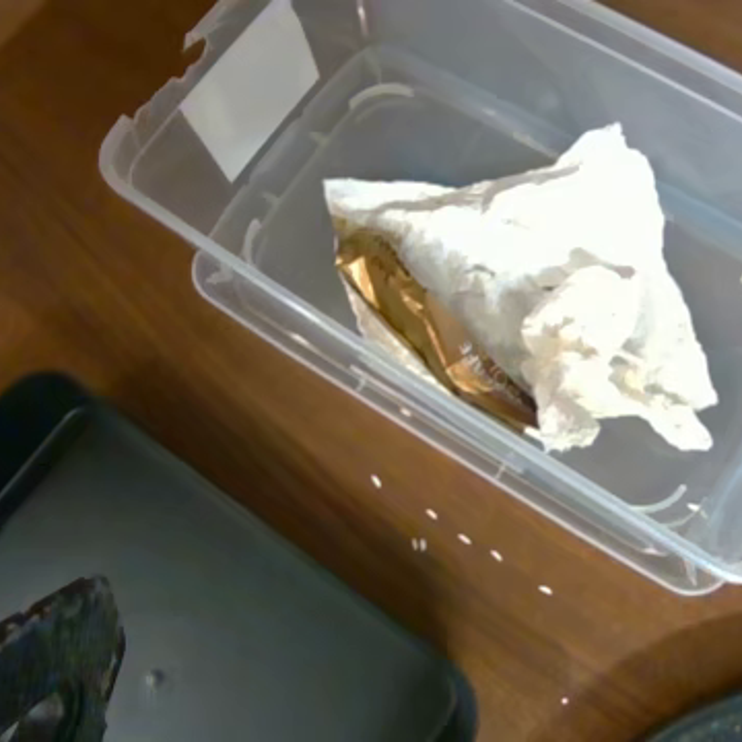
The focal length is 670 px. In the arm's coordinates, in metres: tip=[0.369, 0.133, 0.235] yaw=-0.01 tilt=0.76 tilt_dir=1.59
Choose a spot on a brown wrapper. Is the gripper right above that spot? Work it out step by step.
Brown wrapper: at (372, 268)
Going straight down, the gripper lands at: (459, 590)
Offset right in the image ≈ -0.046 m
Offset up in the image ≈ 0.157 m
Image right, in the arm's axes = (cos(yaw), sin(yaw)) = (cos(-0.01), sin(-0.01)) = (1.000, -0.010)
Image up, in the arm's axes = (-sin(yaw), cos(yaw)) = (0.010, 1.000)
Move = offset right × image right + offset up × image up = -0.046 × (1.000, -0.010) + 0.157 × (0.010, 1.000) = (-0.044, 0.157) m
Target = tip + move = (0.369, 0.133) + (-0.044, 0.157) = (0.325, 0.290) m
Length of the move = √((-0.044)² + 0.157²) = 0.163 m
Lined up (within 0.02 m)? 0.163 ≥ 0.02, so no
